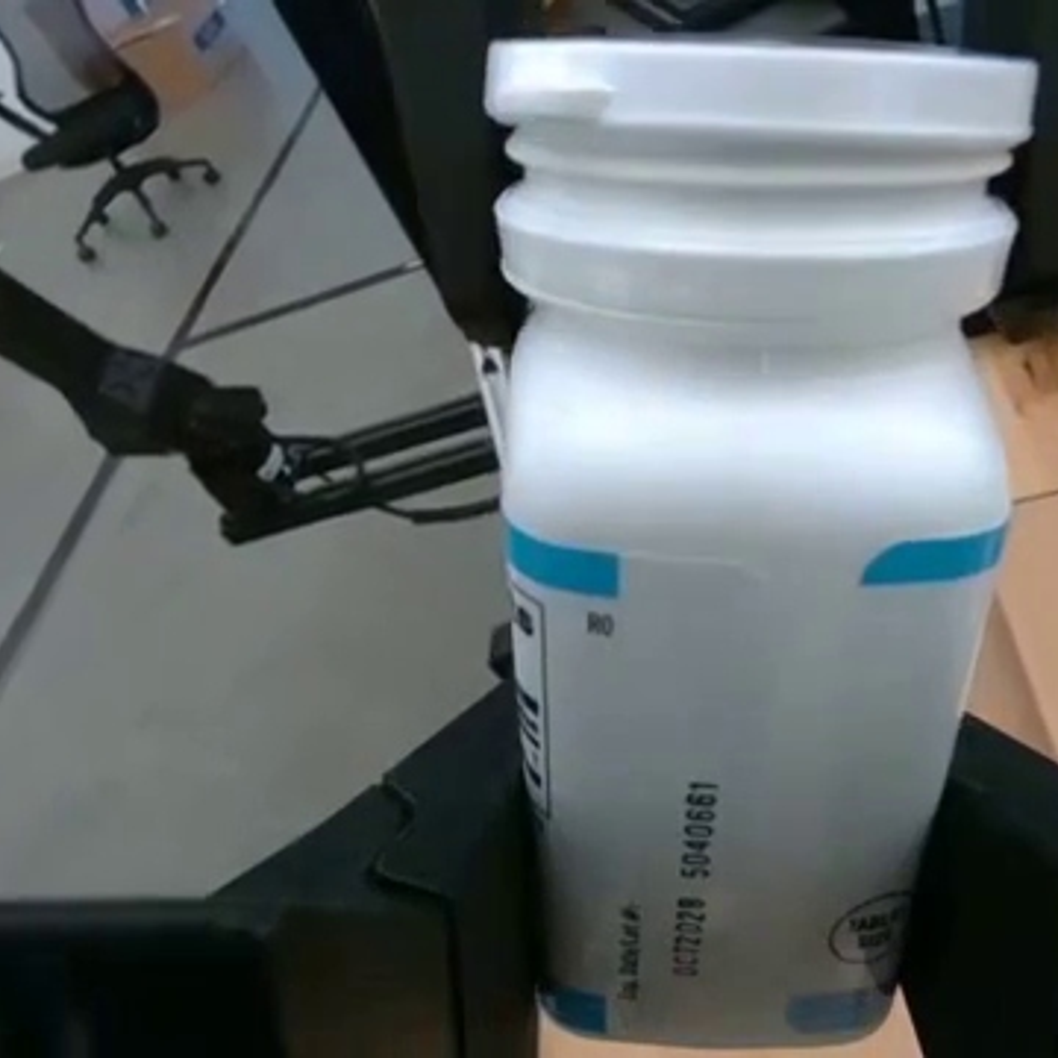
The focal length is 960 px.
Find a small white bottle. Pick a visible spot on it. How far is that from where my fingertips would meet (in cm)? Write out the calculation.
Where the fingertips would meet: at (715, 703), depth: about 10.9 cm
Small white bottle: at (756, 230), depth: about 5.8 cm
Forward = object depth - fingertip depth = 5.8 - 10.9 = -5.1 cm
Right of the fingertips: about -0.2 cm
Down from the fingertips: about -3.7 cm
Total distance = sqrt(forward^2 + right^2 + down^2) = sqrt((-5.1)^2 + (-0.2)^2 + (-3.7)^2) = 6.3 cm
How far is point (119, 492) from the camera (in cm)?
267.6
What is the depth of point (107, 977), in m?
0.036
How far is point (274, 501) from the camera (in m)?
0.732
